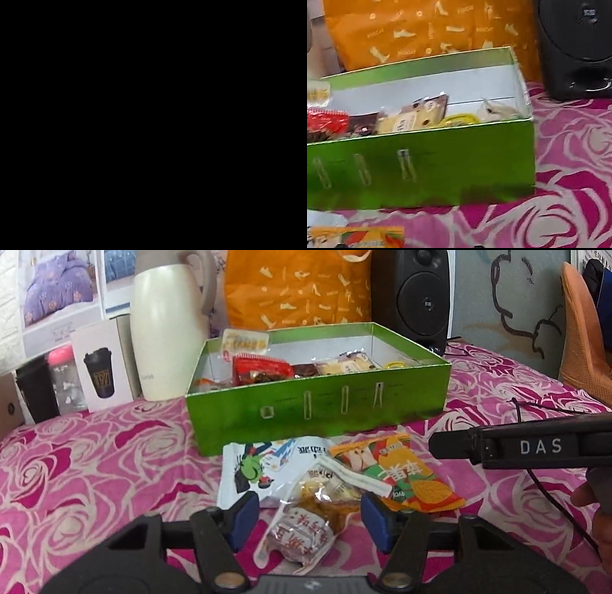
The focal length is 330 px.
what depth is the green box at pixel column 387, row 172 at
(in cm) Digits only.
24.3
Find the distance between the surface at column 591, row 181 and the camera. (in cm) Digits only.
24.8
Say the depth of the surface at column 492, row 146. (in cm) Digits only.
22.7
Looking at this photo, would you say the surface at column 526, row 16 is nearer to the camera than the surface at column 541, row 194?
Nope
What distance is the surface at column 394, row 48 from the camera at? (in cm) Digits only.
44.0
